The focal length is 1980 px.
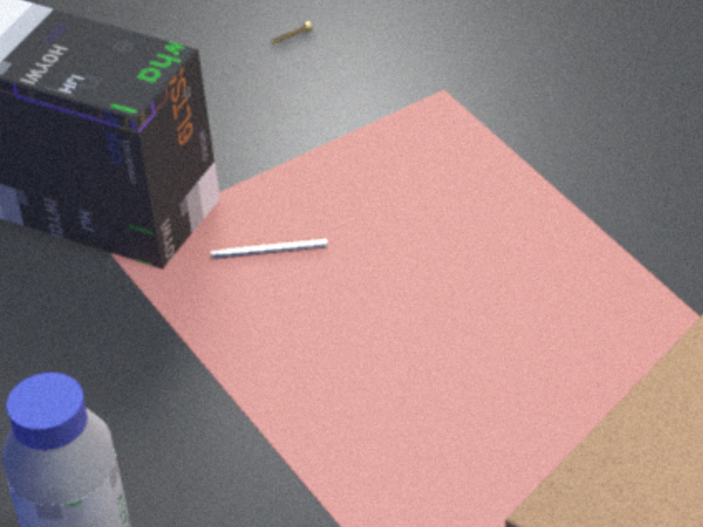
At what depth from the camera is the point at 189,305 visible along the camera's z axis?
967 millimetres

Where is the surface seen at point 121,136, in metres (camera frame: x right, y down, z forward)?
(-0.107, -0.059, 0.932)

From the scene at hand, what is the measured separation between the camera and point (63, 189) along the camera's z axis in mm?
979

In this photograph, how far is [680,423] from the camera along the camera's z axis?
2.662ft

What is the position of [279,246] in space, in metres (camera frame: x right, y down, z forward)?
(-0.036, -0.009, 0.988)

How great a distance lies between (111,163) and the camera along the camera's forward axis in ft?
3.111

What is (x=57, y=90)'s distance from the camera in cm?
93.6

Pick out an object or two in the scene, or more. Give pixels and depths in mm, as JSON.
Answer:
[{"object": "box", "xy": [40, 116], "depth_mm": 950}, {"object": "bottle", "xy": [65, 484], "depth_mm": 804}]

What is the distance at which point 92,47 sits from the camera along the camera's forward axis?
3.145 feet

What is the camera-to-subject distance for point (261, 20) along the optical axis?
3.709ft

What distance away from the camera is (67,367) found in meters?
0.943
